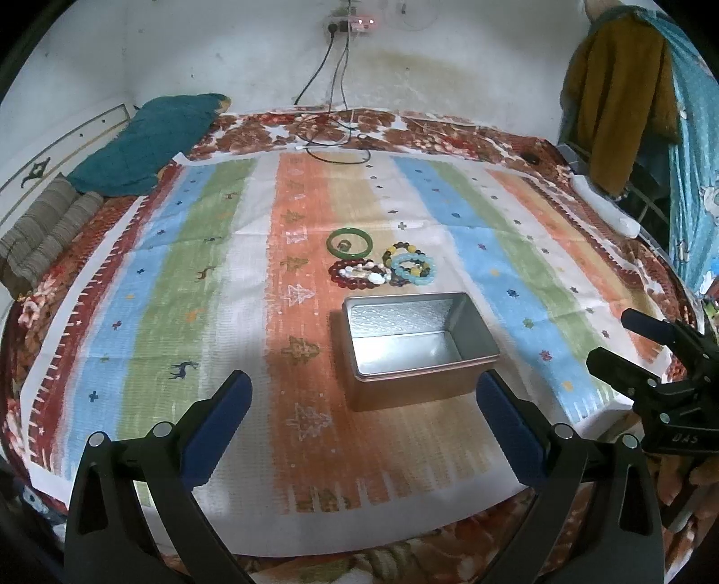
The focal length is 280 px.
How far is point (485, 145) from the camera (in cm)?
91.9
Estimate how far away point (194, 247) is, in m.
0.39
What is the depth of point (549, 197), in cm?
77.2
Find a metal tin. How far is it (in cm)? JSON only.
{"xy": [410, 347], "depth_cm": 30.8}
